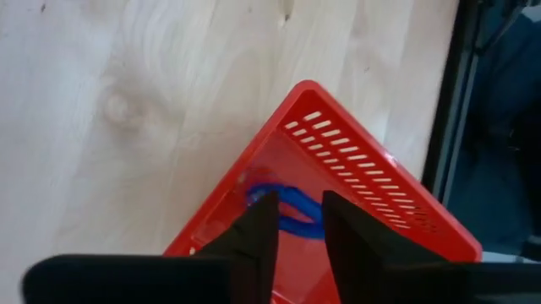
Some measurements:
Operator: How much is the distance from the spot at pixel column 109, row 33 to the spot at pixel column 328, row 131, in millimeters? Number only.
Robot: 134
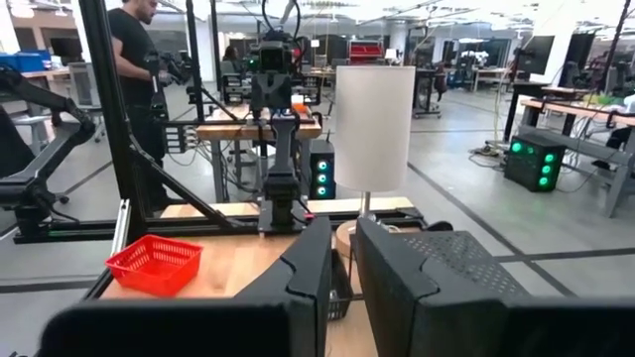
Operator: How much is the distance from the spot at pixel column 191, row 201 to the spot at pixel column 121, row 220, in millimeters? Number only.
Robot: 157
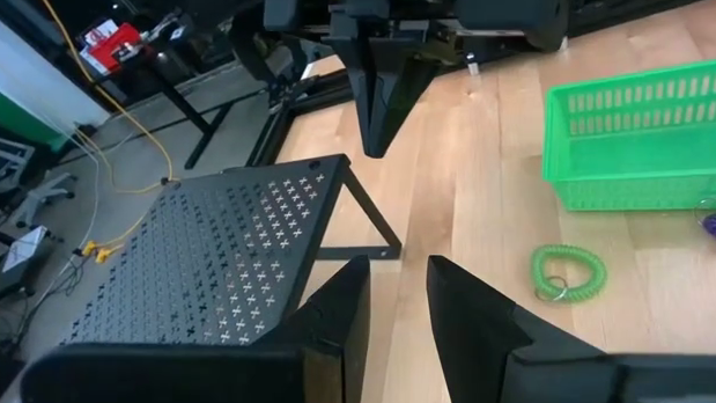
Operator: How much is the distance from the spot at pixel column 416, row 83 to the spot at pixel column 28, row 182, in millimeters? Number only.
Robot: 4263
